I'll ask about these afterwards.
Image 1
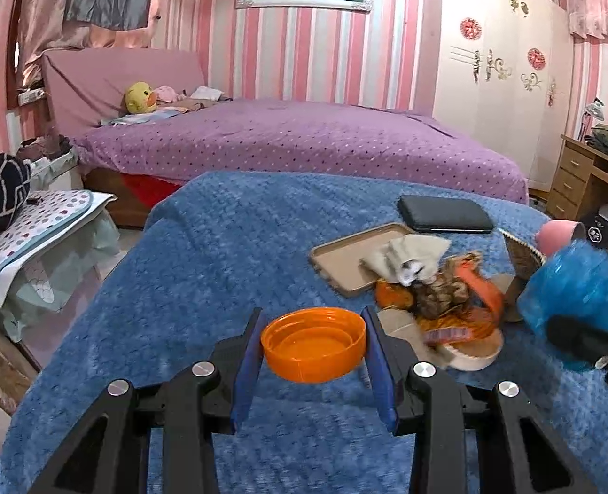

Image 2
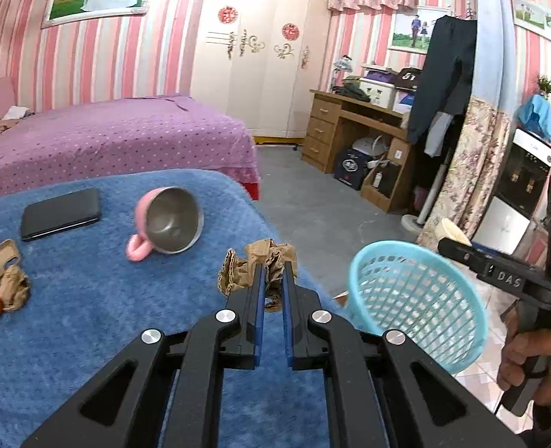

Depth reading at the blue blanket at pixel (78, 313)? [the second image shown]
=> 0.165m.
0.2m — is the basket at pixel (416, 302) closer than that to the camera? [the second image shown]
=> Nope.
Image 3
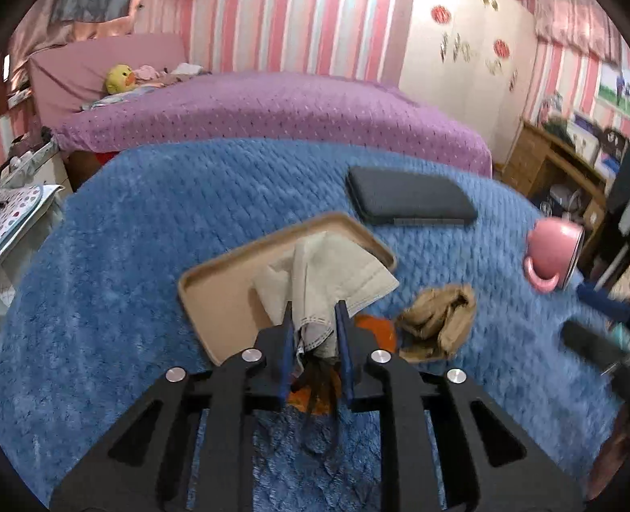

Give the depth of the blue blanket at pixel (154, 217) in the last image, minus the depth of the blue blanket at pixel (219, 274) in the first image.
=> -0.089m.
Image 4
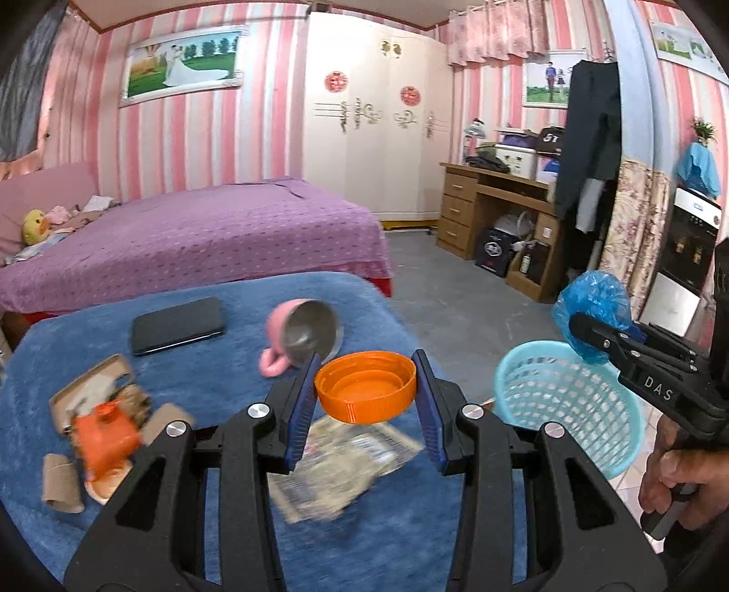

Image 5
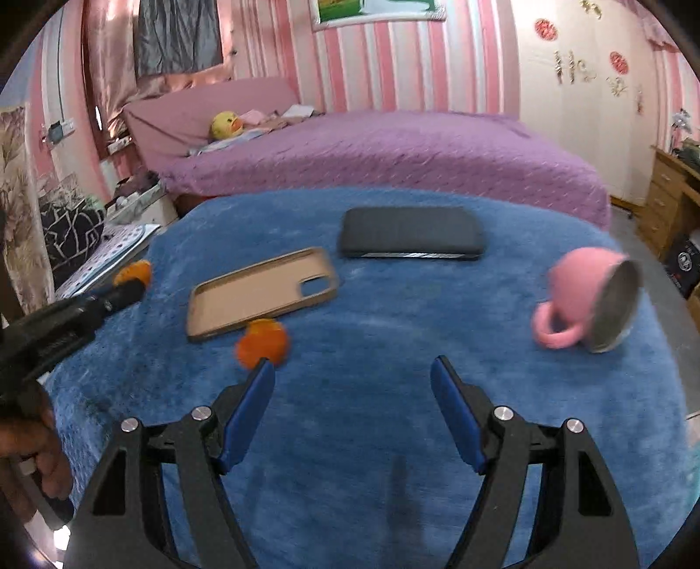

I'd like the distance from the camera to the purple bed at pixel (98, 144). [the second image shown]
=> 0.695m.
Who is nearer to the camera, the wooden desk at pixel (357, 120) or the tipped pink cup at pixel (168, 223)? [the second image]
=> The tipped pink cup.
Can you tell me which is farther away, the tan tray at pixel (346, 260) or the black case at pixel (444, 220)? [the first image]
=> The black case.
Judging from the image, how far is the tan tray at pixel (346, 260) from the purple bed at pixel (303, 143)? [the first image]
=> 0.767m.
